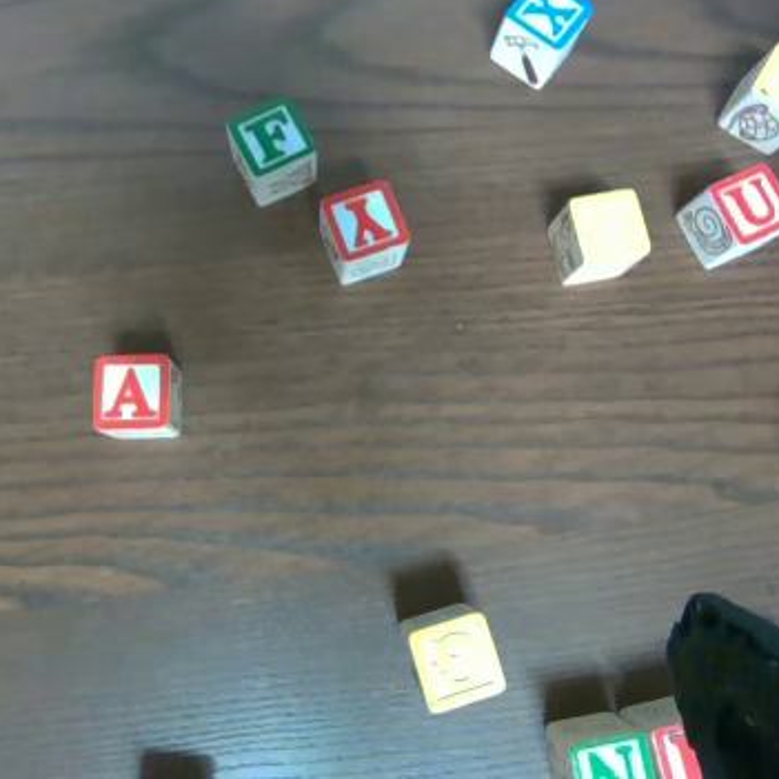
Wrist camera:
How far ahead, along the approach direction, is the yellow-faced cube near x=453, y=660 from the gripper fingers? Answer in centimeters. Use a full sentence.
Along the tool axis, the yellow-faced cube near x=453, y=660 sits beyond the tool tip by 12.5 centimeters.
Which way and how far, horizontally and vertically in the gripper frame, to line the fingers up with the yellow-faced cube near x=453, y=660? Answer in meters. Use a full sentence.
The gripper should go 0.051 meters to the right and 0.140 meters down.
